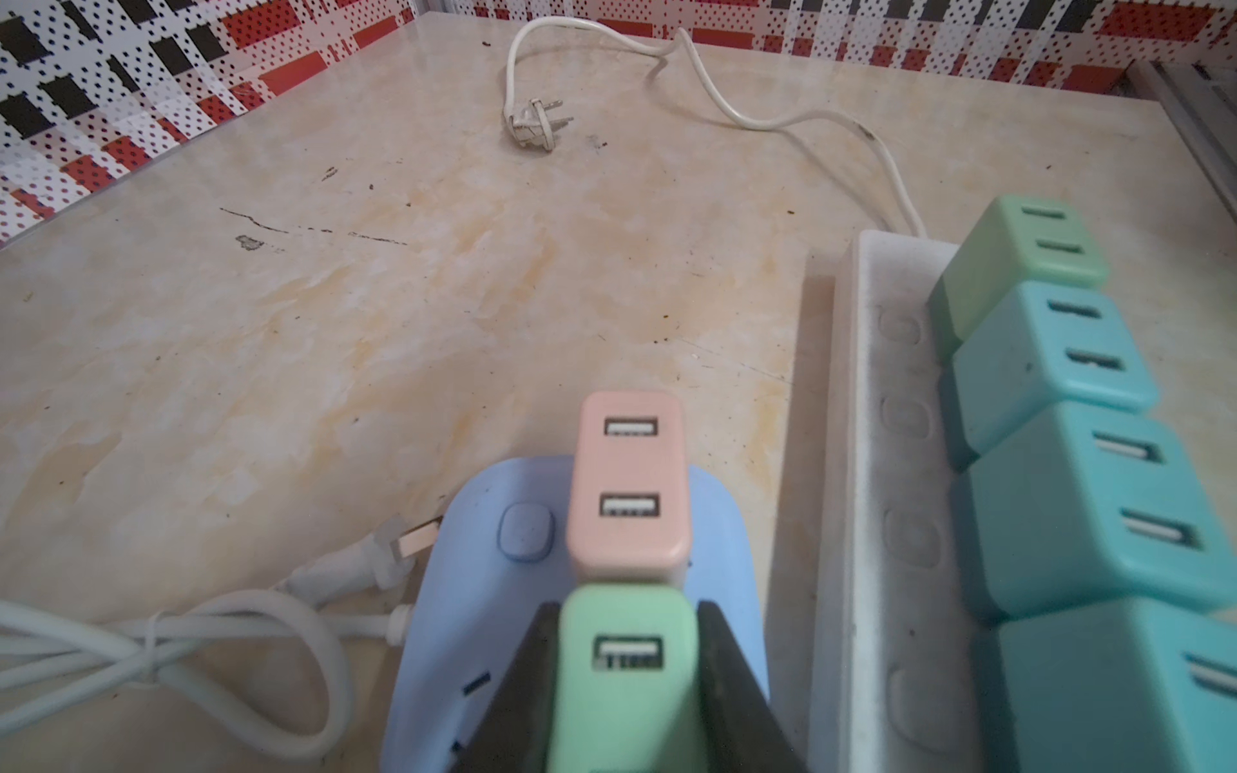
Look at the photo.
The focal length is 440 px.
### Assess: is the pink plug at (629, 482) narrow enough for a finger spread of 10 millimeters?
No.

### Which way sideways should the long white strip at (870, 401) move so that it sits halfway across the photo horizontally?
Left.

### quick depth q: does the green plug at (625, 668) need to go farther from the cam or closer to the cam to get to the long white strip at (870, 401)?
Farther.

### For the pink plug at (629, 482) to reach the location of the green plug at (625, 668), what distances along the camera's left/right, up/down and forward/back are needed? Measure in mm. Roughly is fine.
Left by 1 millimeter, then down by 27 millimeters, then back by 16 millimeters.

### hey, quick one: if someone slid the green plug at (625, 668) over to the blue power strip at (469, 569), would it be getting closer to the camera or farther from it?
Farther.

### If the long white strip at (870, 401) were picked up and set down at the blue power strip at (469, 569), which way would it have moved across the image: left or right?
Left.

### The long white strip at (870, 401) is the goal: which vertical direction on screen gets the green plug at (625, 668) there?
Up.

